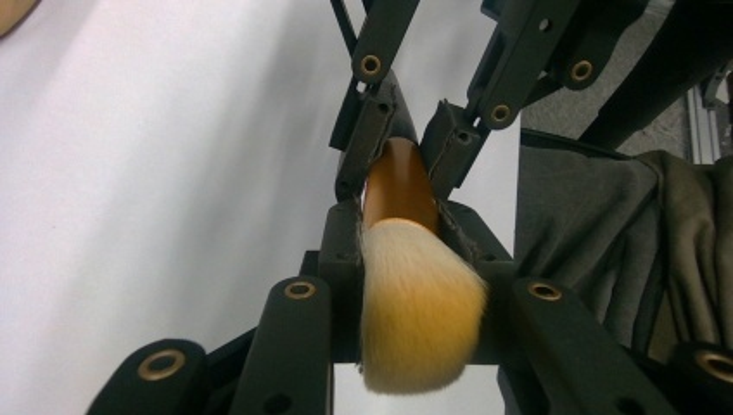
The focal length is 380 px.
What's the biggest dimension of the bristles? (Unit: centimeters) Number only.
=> 3.2
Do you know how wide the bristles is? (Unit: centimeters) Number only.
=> 2.2
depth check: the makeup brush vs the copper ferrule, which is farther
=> copper ferrule
